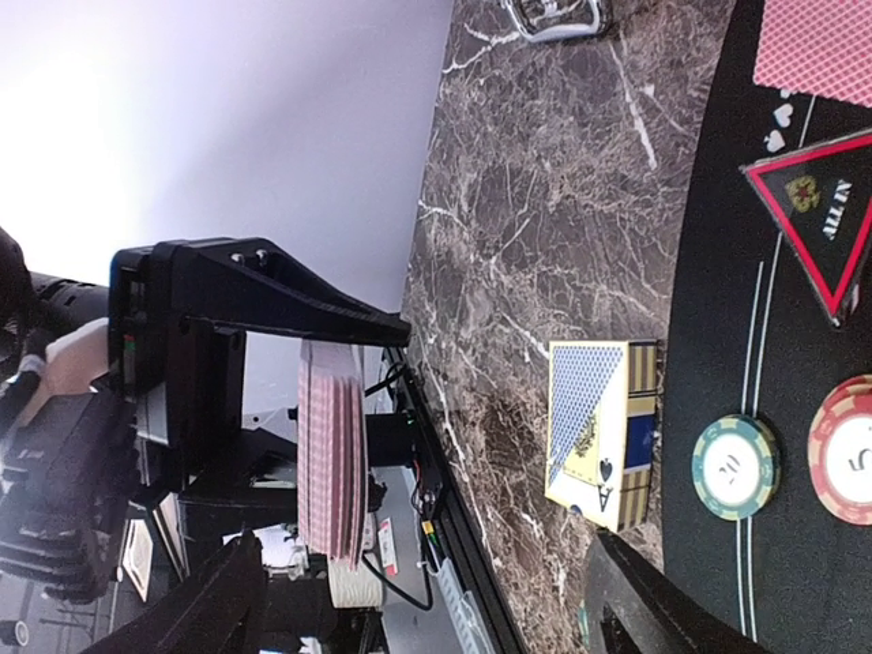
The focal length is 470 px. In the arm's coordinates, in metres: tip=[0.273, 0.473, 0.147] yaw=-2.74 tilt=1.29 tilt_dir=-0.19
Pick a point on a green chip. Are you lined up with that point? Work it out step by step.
Green chip: pixel (737, 466)
Where the gripper would land, going straight down: (424, 564)
Error right in the image ≈ -0.008 m (measured in the arm's xy plane; from this camera angle, the point appears right of the landing spot)
Error up in the image ≈ 0.005 m
Image right, in the arm's axes = (cos(yaw), sin(yaw)) = (cos(-2.74), sin(-2.74)) = (-0.920, -0.391)
Image up, in the arm's axes = (-sin(yaw), cos(yaw)) = (0.391, -0.920)
Move = error right × image right + error up × image up = -0.008 × (-0.920, -0.391) + 0.005 × (0.391, -0.920) = (0.009, -0.001) m
New position = tip + move = (0.273, 0.473) + (0.009, -0.001) = (0.282, 0.472) m
Distance to move = √(0.009² + (-0.001)²) = 0.009 m
Lined up (within 0.02 m)? 0.009 < 0.02, so yes
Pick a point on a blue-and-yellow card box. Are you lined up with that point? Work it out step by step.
Blue-and-yellow card box: pixel (604, 380)
Where the gripper would land, going straight down: (424, 564)
Error right in the image ≈ -0.076 m (measured in the arm's xy plane; from this camera angle, the point appears right of the landing spot)
Error up in the image ≈ 0.040 m
Image right, in the arm's axes = (cos(yaw), sin(yaw)) = (cos(-2.74), sin(-2.74)) = (-0.920, -0.391)
Image up, in the arm's axes = (-sin(yaw), cos(yaw)) = (0.391, -0.920)
Move = error right × image right + error up × image up = -0.076 × (-0.920, -0.391) + 0.040 × (0.391, -0.920) = (0.086, -0.007) m
New position = tip + move = (0.273, 0.473) + (0.086, -0.007) = (0.359, 0.466) m
Distance to move = √(0.086² + (-0.007)²) = 0.086 m
Lined up (within 0.02 m)? 0.086 ≥ 0.02, so no
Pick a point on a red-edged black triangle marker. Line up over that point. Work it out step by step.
Red-edged black triangle marker: pixel (815, 190)
Where the gripper would land, going straight down: (424, 564)
Error right in the image ≈ 0.037 m
Error up in the image ≈ 0.096 m
Image right, in the arm's axes = (cos(yaw), sin(yaw)) = (cos(-2.74), sin(-2.74)) = (-0.920, -0.391)
Image up, in the arm's axes = (-sin(yaw), cos(yaw)) = (0.391, -0.920)
Move = error right × image right + error up × image up = 0.037 × (-0.920, -0.391) + 0.096 × (0.391, -0.920) = (0.003, -0.103) m
New position = tip + move = (0.273, 0.473) + (0.003, -0.103) = (0.276, 0.370) m
Distance to move = √(0.003² + (-0.103)²) = 0.103 m
Lined up before the move (within 0.02 m)? 0.103 ≥ 0.02, so no
